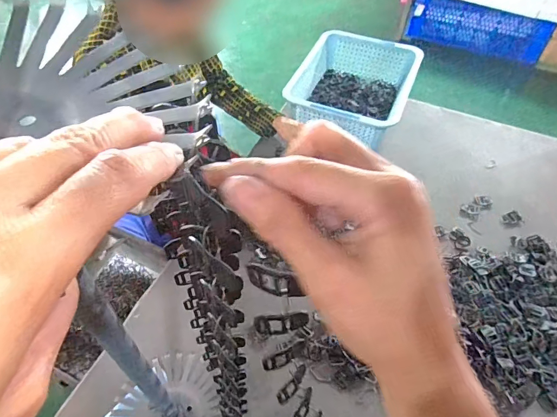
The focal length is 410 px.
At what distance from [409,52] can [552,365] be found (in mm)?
882

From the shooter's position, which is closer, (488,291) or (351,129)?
(488,291)

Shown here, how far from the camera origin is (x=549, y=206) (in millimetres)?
1024

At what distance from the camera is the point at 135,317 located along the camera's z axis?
2.611ft

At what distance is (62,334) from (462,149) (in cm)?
119.2

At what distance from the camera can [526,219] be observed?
100.8 centimetres

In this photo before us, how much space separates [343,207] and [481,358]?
0.740m

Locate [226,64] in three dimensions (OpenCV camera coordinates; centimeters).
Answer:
(-34.8, -96.6, 275.6)

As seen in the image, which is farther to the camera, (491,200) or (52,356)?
(491,200)

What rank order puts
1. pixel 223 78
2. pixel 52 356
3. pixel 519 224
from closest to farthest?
1. pixel 52 356
2. pixel 519 224
3. pixel 223 78

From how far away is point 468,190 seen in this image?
1.058m

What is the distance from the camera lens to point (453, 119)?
1.206m

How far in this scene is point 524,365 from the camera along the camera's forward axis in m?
0.780

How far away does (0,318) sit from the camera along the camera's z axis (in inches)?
3.22

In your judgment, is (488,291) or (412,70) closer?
(488,291)

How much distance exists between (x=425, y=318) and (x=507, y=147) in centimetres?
115.4

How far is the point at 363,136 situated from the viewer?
1.075 m

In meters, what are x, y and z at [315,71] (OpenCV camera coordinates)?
(0.114, -0.431, 1.319)

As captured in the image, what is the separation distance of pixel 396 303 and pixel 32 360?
11.9 cm

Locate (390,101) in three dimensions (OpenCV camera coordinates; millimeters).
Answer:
(326, -316, 1252)

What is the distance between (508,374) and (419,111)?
2.343ft

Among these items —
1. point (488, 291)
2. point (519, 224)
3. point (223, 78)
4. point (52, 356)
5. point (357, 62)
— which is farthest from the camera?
point (357, 62)

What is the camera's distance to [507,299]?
85.3 cm
